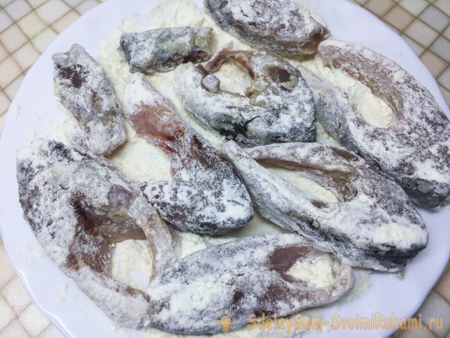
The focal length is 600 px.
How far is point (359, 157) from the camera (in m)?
0.327
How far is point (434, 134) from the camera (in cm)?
32.6
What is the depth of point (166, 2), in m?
0.386
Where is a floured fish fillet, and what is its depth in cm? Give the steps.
Position in the image: (243, 284)
Endpoints: (151, 301), (348, 266)
Span in pixels = sqrt((348 - 151)^2 + (301 - 266)^2) = 200 px
Physical span: about 10.0 cm
Distance from the camera = focal length * physical span / span in pixels = 600 * 10.0 / 200 = 30.0 cm
